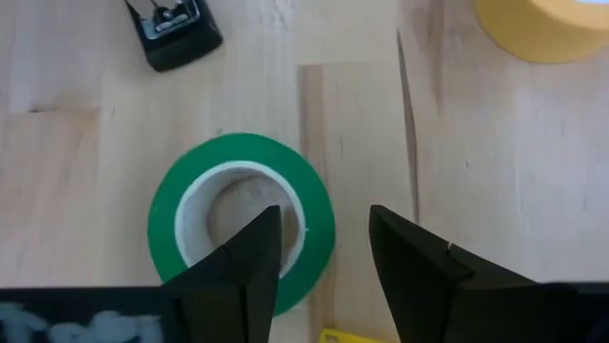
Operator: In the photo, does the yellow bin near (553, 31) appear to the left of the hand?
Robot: no
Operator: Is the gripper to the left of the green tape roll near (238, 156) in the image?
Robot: no
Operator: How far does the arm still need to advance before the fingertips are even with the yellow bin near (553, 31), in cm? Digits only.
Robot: 2.5
